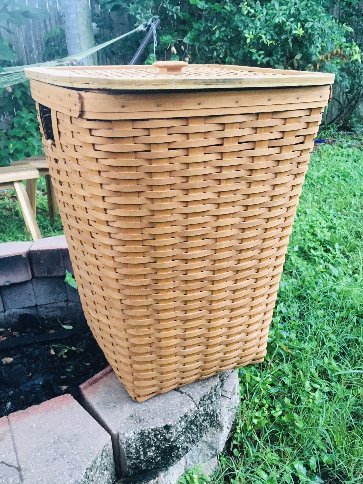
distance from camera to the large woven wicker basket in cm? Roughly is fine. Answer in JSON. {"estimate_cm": 91}
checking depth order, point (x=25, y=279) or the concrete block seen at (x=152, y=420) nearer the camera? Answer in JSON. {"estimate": "concrete block seen at (x=152, y=420)"}
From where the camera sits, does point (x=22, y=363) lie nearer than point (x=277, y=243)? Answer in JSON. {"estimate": false}
